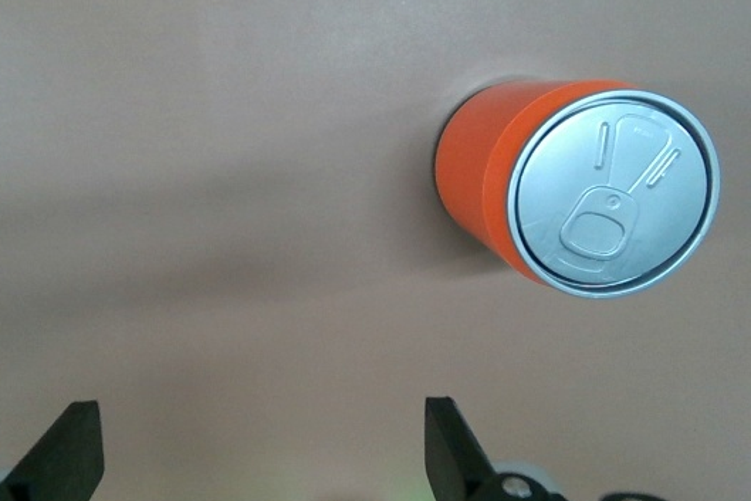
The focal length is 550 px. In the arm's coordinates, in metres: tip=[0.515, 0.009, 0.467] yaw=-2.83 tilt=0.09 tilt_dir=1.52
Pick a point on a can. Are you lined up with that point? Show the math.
Can: at (585, 179)
Going straight down, the gripper lands at: (299, 176)
Error right in the picture ≈ 0.226 m
Error up in the picture ≈ 0.025 m
Picture right, in the arm's axes = (cos(yaw), sin(yaw)) = (cos(-2.83), sin(-2.83)) = (-0.952, -0.307)
Picture up, in the arm's axes = (-sin(yaw), cos(yaw)) = (0.307, -0.952)
Move = error right · picture right + error up · picture up = 0.226 · (-0.952, -0.307) + 0.025 · (0.307, -0.952) = (-0.207, -0.093) m
Goal = tip + move = (0.515, 0.009) + (-0.207, -0.093) = (0.308, -0.084) m
Length of the move = √((-0.207)² + (-0.093)²) = 0.227 m
Lined up (within 0.02 m)? 0.227 ≥ 0.02, so no
